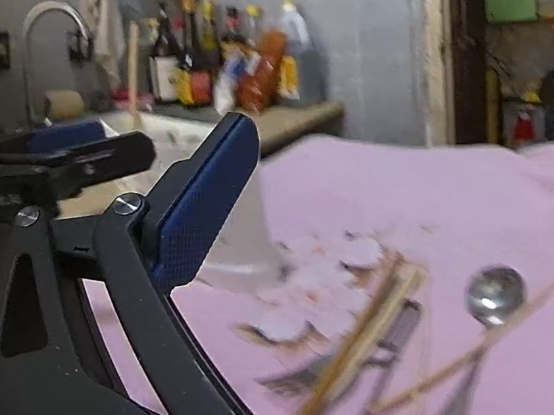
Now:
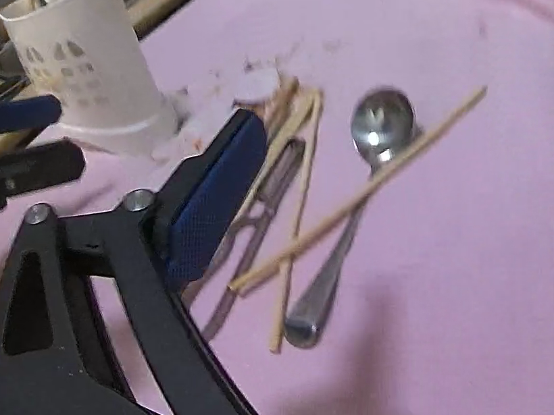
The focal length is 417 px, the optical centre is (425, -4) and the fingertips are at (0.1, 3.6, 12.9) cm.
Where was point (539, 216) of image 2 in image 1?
out of view
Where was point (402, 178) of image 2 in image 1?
[515, 334]
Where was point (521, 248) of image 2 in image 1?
out of view
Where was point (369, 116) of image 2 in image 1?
[485, 287]
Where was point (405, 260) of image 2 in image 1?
[521, 395]
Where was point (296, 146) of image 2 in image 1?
[412, 308]
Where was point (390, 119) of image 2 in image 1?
[505, 290]
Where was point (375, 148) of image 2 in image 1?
[491, 311]
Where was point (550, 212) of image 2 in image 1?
out of view
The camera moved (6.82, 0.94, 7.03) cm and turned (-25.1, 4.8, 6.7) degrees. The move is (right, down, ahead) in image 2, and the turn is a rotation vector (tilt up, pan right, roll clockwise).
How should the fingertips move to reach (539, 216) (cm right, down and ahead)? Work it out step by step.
Same point in image 1: out of view, so can't triangulate
Depth by eye ≈ 16.9 cm
Right of the camera ≈ 5.3 cm
Down from the camera ≈ 10.2 cm
Offset = (right, down, depth) - fingertips = (5.3, 10.2, 16.9) - (0.1, 3.6, 12.9) = (5.2, 6.6, 4.0) cm
Between the fingers? no
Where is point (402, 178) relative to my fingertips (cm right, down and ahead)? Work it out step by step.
Same point in image 1: (515, 334)
Lens distortion: too large to triangulate
Depth by eye ≈ 20.9 cm
Right of the camera ≈ -1.2 cm
Down from the camera ≈ 9.8 cm
Offset = (right, down, depth) - fingertips = (-1.2, 9.8, 20.9) - (0.1, 3.6, 12.9) = (-1.3, 6.2, 8.0) cm
Between the fingers? no
